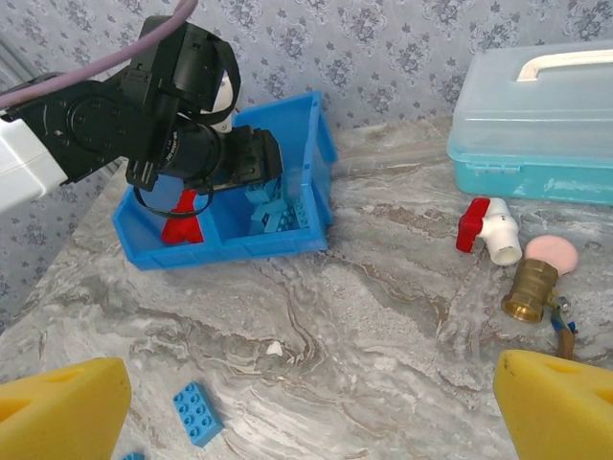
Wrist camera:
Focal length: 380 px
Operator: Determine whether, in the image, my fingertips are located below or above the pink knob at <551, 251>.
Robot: Below.
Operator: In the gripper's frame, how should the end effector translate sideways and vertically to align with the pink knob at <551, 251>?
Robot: 257 mm right, 115 mm down.
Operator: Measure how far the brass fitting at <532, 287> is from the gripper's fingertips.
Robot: Approximately 348 mm.
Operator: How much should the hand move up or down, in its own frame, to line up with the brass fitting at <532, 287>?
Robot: 134 mm down.
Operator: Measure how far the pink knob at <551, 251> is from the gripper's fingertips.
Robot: Approximately 394 mm.
